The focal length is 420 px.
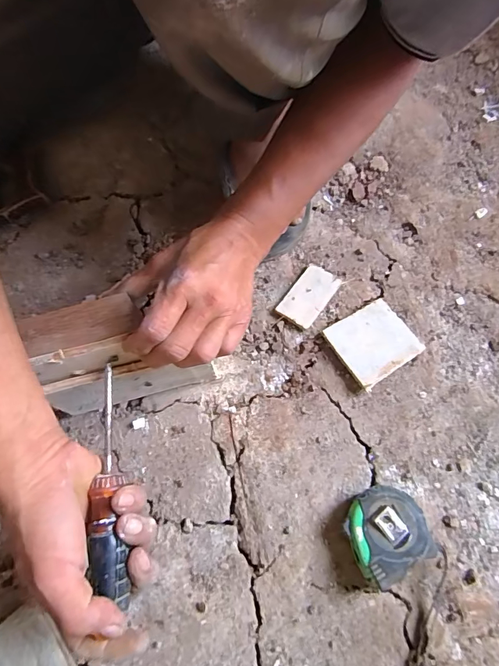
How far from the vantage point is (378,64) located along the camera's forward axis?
32.0cm

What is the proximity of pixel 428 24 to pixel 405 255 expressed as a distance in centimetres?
25.4

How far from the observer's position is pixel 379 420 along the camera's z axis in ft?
1.385

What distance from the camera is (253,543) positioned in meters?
0.388

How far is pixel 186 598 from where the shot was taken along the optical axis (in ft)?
1.220

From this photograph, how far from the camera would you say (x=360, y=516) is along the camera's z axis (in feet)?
1.195

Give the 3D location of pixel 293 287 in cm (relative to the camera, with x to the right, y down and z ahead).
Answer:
(5.2, -5.2, 47.3)

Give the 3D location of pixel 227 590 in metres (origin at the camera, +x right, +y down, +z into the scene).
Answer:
(-0.018, 0.226, 0.374)

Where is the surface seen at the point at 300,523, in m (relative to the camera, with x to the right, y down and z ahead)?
(0.049, 0.177, 0.389)

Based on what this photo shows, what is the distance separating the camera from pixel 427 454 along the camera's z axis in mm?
412

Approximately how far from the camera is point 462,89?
1.914 feet

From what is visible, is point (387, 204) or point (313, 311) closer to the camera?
point (313, 311)

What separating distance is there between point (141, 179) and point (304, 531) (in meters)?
0.467

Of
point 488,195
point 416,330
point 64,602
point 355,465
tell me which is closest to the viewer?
point 64,602

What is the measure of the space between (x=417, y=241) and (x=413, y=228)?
0.017 m

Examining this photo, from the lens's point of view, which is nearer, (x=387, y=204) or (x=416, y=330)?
(x=416, y=330)

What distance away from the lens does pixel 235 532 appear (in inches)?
15.66

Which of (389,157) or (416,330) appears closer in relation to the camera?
(416,330)

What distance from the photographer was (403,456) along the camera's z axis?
411 millimetres

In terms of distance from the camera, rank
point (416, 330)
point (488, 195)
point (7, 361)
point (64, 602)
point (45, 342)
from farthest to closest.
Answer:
point (488, 195) > point (416, 330) > point (45, 342) > point (7, 361) > point (64, 602)

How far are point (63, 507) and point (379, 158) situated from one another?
518 millimetres

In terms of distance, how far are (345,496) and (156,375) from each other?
0.213m

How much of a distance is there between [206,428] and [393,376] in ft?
0.664
